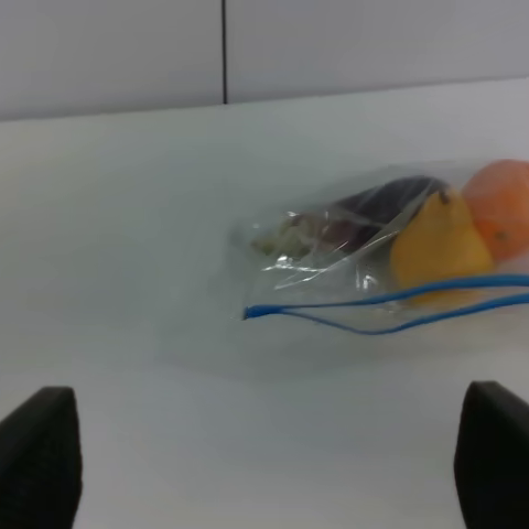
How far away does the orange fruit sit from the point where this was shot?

48.2 centimeters

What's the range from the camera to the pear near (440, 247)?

47.7 centimeters

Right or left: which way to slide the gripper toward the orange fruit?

right

